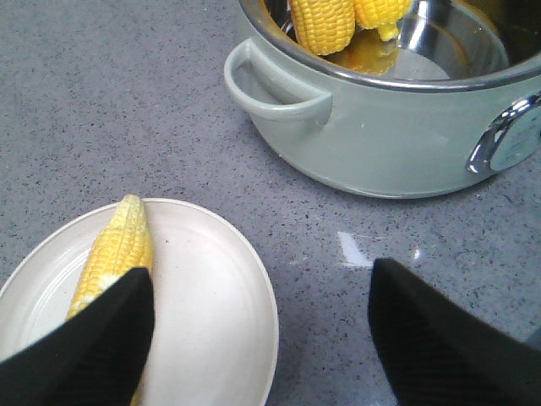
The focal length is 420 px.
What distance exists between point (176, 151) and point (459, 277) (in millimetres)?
250

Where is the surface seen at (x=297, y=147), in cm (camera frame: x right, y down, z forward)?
(2.7, -2.7, 30.0)

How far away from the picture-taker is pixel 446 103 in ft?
0.741

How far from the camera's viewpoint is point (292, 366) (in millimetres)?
277

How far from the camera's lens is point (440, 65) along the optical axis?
1.216 ft

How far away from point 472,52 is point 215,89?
0.230 metres

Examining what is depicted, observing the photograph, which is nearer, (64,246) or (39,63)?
(64,246)

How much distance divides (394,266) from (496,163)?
198 mm

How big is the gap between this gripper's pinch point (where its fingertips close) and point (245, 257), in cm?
17.6

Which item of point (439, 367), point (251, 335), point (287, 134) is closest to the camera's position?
point (439, 367)

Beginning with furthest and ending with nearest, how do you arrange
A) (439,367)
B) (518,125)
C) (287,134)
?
(287,134), (518,125), (439,367)

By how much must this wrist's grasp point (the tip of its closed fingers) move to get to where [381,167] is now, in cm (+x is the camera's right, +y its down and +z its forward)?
(8.0, -4.1, 15.6)

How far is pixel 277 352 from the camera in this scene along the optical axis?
28.2cm

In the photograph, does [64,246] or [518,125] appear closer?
[518,125]

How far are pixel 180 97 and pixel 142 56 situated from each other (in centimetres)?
7.9

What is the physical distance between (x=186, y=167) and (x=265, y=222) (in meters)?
0.090

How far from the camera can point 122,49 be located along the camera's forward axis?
457 mm

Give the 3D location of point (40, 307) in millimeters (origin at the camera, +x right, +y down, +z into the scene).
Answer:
(-153, 86, 294)

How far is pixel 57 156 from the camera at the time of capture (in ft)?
1.259

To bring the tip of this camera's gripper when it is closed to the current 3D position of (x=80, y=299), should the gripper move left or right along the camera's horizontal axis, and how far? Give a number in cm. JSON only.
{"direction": "left", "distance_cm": 11.0}

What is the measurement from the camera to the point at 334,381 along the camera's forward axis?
27.1 centimetres

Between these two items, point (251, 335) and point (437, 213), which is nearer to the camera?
point (251, 335)

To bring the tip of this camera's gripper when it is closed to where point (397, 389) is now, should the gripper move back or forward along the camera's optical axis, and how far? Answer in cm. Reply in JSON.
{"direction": "back", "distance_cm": 2.2}

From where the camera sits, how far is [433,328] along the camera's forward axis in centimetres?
8.2

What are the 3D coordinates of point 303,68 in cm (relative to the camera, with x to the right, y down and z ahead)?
(2.4, -6.7, 24.1)

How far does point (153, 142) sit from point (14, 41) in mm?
238

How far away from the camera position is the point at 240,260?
29.8cm
